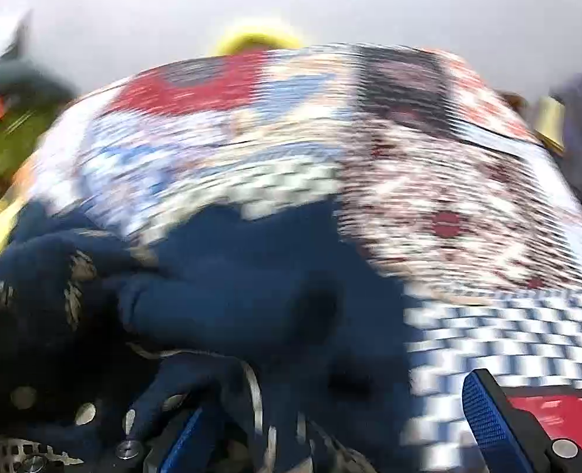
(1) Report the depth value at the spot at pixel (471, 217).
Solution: 32.4 cm.
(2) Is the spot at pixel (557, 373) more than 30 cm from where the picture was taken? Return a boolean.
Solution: False
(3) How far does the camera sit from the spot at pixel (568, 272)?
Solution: 23.7 cm.
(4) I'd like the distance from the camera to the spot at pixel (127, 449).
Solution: 7.1 cm.
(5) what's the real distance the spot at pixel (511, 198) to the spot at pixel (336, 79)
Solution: 25.9 cm.
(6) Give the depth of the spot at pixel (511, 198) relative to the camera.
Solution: 33.2 cm.
